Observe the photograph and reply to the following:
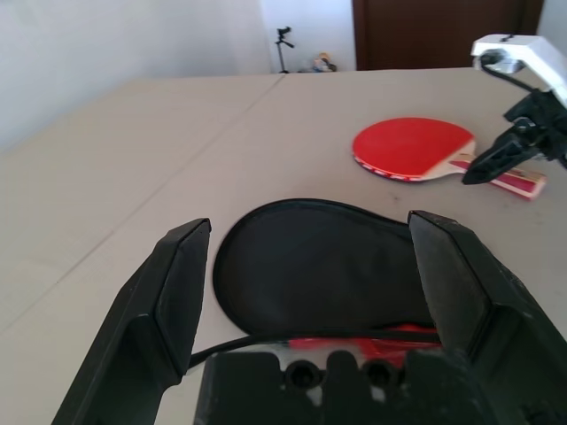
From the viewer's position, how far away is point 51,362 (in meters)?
0.337

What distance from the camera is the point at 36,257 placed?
47.0cm

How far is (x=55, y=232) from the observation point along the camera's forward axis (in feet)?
1.672

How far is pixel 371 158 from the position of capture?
19.53 inches

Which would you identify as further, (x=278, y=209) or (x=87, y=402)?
(x=278, y=209)

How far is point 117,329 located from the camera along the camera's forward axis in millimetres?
74

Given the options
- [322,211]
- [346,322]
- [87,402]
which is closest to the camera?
[87,402]

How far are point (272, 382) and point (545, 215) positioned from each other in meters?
0.423

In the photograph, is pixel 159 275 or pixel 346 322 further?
pixel 346 322

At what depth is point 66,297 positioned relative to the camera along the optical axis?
403 mm

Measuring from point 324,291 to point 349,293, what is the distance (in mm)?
24

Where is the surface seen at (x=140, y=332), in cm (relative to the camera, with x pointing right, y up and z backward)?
(-3.2, -2.7, -7.7)

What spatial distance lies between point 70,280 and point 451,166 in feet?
1.635

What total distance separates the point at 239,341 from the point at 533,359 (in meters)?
0.273

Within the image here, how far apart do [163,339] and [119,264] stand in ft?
1.288

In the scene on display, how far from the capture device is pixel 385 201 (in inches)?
17.21

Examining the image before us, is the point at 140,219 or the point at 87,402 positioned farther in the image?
the point at 140,219

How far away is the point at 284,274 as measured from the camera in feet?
1.189

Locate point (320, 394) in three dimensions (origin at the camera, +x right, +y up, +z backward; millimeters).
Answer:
(6, -31, -60)

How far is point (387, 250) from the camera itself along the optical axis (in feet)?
1.195

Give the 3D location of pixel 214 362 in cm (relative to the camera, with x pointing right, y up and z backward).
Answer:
(-1.3, -2.8, -6.6)

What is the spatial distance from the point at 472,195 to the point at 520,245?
0.291 ft

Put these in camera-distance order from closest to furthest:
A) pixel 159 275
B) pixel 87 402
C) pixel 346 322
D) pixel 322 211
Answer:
1. pixel 87 402
2. pixel 159 275
3. pixel 346 322
4. pixel 322 211
